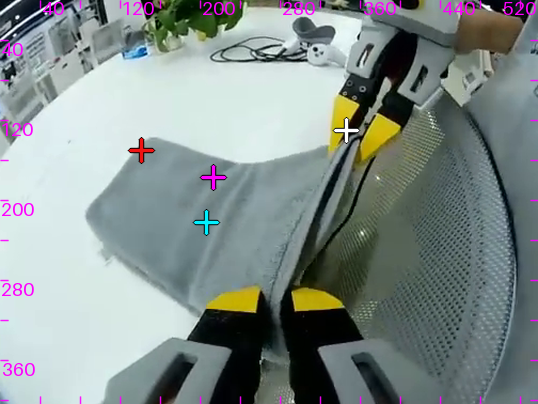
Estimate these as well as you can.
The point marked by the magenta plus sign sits 29.3 centimetres from the camera.
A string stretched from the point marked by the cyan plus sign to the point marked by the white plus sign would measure 18.1 centimetres.
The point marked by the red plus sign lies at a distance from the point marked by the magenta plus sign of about 14.4 centimetres.
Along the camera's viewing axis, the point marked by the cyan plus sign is 25.7 centimetres out.
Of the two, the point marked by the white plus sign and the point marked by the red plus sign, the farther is the point marked by the red plus sign.
